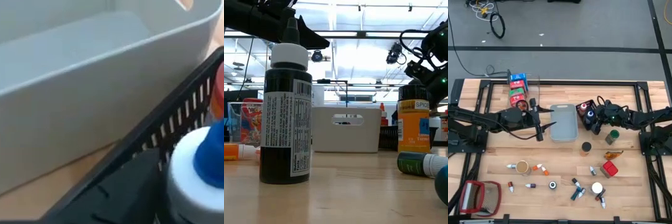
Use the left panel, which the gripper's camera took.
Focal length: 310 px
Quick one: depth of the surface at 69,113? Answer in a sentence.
The distance from the camera to the surface at 69,113 is 160 mm.

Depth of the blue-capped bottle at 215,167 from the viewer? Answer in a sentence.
The blue-capped bottle at 215,167 has a depth from the camera of 72 mm.

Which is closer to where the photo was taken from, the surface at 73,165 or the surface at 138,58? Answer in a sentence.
Looking at the surface at 73,165 and the surface at 138,58, the camera sits closer to the surface at 138,58.

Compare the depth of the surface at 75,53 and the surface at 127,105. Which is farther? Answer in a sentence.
Given the surface at 75,53 and the surface at 127,105, the farther one from the lens is the surface at 75,53.

